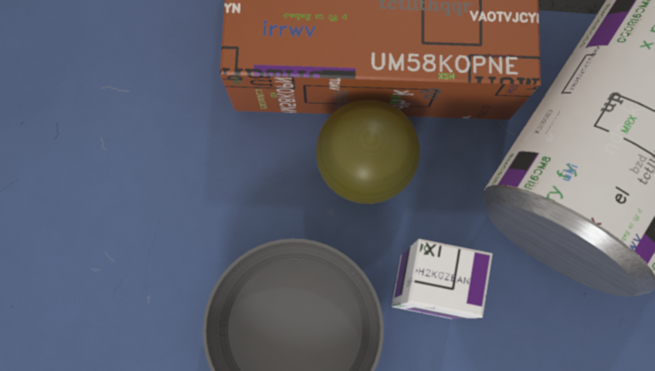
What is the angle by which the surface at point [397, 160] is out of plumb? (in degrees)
53°.
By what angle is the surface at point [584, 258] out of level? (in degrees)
90°.
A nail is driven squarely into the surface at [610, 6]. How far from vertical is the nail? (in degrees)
74°.
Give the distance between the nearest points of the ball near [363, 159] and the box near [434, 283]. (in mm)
20 mm.
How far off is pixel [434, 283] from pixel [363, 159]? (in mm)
53 mm.
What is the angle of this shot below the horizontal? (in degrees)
79°.
